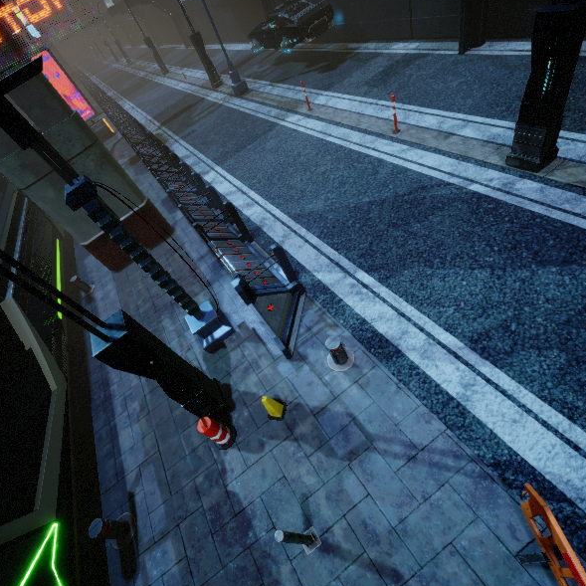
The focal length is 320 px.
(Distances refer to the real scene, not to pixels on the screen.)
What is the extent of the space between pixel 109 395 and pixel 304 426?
439cm

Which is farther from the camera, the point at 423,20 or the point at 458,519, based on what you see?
the point at 423,20

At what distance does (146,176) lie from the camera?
13.6m

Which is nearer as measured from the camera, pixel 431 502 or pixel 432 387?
pixel 431 502

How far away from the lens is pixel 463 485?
372 centimetres

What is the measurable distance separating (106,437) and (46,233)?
872 centimetres

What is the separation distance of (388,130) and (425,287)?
18.4 ft

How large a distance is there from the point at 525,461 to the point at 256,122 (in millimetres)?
13407

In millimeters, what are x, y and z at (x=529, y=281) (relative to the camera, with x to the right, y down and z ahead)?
(3621, -170, 5014)

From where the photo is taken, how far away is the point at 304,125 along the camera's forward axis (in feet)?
36.8

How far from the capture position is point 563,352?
425cm

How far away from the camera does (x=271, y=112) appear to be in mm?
13049

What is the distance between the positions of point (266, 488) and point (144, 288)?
6.21m

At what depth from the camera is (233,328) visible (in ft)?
21.0

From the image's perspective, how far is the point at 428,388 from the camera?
451 centimetres

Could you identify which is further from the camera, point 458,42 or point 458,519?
point 458,42

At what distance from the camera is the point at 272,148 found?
11.0 meters

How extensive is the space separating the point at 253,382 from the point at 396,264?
11.3 feet

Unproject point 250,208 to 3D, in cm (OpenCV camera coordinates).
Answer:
(-123, -239, 913)

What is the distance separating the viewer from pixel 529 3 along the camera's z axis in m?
9.07

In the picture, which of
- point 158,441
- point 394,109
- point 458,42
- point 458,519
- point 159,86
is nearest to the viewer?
point 458,519

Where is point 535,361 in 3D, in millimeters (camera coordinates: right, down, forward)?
(3202, 917, 4289)

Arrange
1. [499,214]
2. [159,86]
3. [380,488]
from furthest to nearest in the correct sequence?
[159,86] → [499,214] → [380,488]
